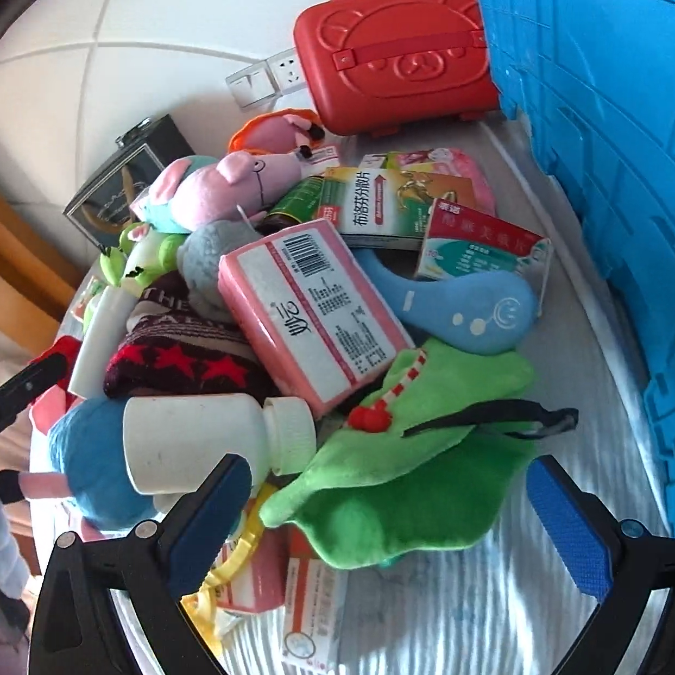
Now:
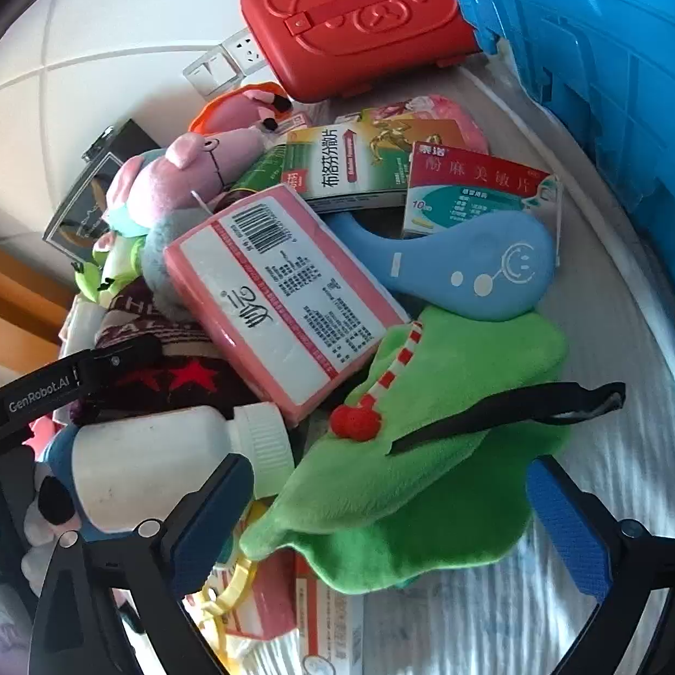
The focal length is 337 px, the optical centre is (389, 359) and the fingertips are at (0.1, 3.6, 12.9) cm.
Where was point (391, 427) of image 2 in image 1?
[400, 423]
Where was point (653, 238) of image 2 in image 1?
[624, 298]
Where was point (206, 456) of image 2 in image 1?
[250, 434]
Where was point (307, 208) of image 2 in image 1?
[342, 243]
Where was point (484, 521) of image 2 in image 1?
[460, 512]
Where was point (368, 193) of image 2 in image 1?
[391, 236]
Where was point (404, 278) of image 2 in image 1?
[414, 313]
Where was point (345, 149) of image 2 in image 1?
[375, 192]
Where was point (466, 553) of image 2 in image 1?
[444, 538]
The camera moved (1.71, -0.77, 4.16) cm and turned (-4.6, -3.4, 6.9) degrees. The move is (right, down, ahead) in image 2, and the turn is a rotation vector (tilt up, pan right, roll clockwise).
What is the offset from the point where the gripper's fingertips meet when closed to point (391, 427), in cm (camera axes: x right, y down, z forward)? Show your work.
In image 1: (400, 423)
Lens distortion: small
With the camera's turn undone = (400, 423) rotated by (4.6, 3.4, -6.9) degrees = (426, 393)
Shift in x = 426 - 391 = 35 px
Pixels from centre = 426 - 389 = 37 px
Depth = (focal length × move right - pixels from centre × move ahead) / shift = (337 × 1.71 - 37 × 4.16) / 35 = (576.27 - 153.92) / 35 = 422.35 / 35 = 12.1 cm
Right of the camera = (x - centre x) × depth / focal length = (391 - 389) × 12.1 / 337 = 0.1 cm
Down from the camera = (y - centre y) × depth / focal length = (427 - 359) × 12.1 / 337 = 2.4 cm
From the fingertips = (right, down, depth) - fingertips = (0.1, 2.4, 12.1) - (0.1, 3.6, 12.9) = (0.0, -1.2, -0.8) cm
Between the fingers? maybe
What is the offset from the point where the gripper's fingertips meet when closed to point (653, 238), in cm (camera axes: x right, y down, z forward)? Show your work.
In image 1: (624, 298)
Lens distortion: too large to triangulate
Depth ≈ 16.9 cm
Right of the camera ≈ 18.4 cm
Down from the camera ≈ -8.5 cm
From the fingertips = (right, down, depth) - fingertips = (18.4, -8.5, 16.9) - (0.1, 3.6, 12.9) = (18.3, -12.1, 4.0) cm
Between the fingers? no
